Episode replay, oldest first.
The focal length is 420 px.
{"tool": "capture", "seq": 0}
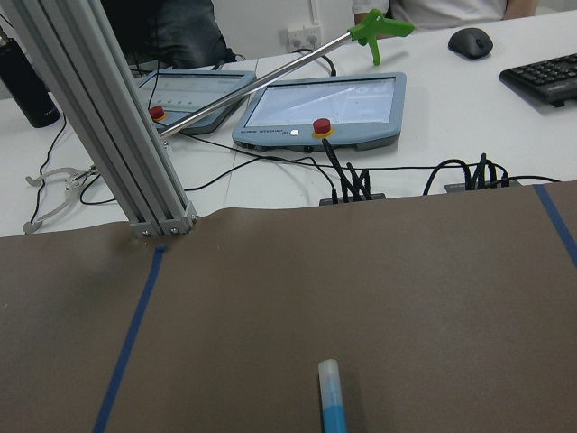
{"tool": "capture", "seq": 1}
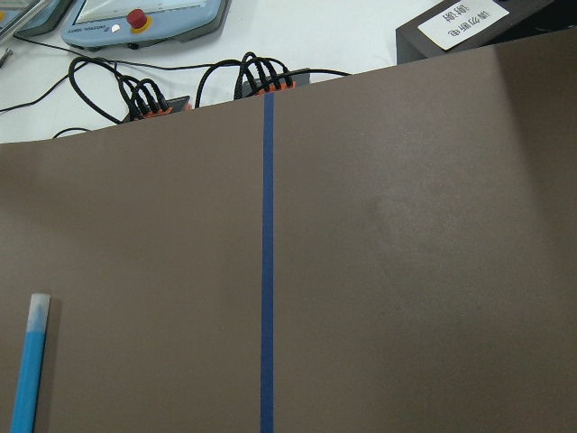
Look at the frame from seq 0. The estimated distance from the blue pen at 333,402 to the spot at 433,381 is 7.6 centimetres.
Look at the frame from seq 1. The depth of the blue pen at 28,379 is 35.1 centimetres.
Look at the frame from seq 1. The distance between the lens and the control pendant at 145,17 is 63.4 centimetres.
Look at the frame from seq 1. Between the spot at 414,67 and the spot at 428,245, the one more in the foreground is the spot at 428,245.
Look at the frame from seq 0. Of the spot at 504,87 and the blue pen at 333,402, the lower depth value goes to the blue pen at 333,402.
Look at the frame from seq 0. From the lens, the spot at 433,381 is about 30.9 centimetres away.
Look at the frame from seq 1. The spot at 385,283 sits 31.8 centimetres from the camera.
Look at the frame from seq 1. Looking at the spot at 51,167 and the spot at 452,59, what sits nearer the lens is the spot at 452,59.
